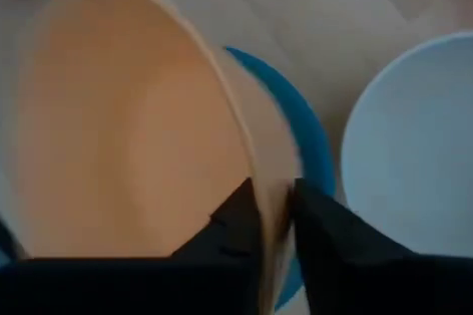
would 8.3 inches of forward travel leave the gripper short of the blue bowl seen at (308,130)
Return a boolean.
False
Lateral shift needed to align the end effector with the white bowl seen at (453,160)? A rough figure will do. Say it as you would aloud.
Six inches right.
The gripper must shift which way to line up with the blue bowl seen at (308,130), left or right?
Right.
